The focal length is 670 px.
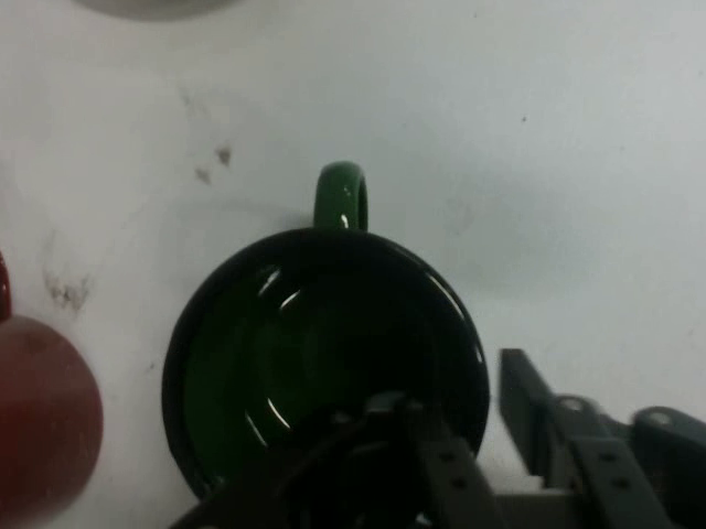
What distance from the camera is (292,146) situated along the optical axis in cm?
27.2

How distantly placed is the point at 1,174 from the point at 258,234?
4.42 inches

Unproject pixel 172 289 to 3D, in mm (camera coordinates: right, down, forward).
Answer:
(-74, 10, 274)

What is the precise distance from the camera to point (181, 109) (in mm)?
277

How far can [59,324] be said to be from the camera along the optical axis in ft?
0.91

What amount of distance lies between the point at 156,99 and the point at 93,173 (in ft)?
0.13

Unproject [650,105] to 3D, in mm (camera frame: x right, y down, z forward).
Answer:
(115, -62, 261)

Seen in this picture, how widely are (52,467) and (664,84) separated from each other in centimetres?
27.0

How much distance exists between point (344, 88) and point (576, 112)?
92 mm

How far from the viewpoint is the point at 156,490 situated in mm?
271

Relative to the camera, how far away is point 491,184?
10.40 inches

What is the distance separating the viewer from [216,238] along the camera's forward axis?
27.3cm

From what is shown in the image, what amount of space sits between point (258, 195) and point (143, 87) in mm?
66

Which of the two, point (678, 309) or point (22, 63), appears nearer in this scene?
point (678, 309)

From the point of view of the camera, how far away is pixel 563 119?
0.865 ft

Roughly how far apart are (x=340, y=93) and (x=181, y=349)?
133mm

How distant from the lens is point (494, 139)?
26.5cm

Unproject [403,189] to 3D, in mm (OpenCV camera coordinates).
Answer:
(20, -30, 267)

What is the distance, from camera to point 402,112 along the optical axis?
0.27 m
